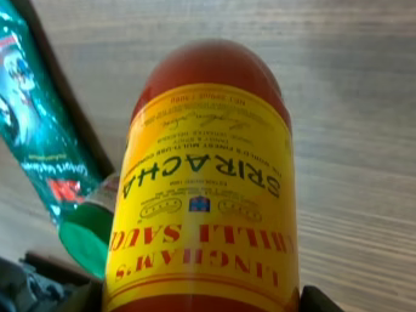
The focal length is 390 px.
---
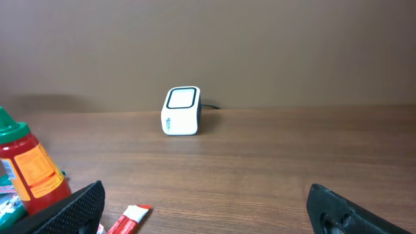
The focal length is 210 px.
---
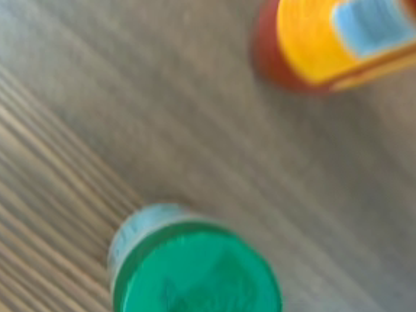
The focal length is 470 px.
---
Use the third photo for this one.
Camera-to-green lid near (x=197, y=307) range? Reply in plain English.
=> 18.0 cm, roughly.
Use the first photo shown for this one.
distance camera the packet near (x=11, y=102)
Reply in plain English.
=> Its depth is about 36.4 cm.
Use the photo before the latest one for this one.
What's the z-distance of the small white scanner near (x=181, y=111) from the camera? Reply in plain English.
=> The camera is 50.8 cm from the small white scanner near (x=181, y=111).
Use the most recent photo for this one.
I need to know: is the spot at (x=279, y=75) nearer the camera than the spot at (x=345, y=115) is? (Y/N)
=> Y
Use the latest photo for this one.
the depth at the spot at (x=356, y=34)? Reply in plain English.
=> About 18.2 cm.
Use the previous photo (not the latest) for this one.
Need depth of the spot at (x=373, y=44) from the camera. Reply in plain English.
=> Its depth is about 50.2 cm.
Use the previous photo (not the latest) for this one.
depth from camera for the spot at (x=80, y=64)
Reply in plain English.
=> Close to 65.9 cm.
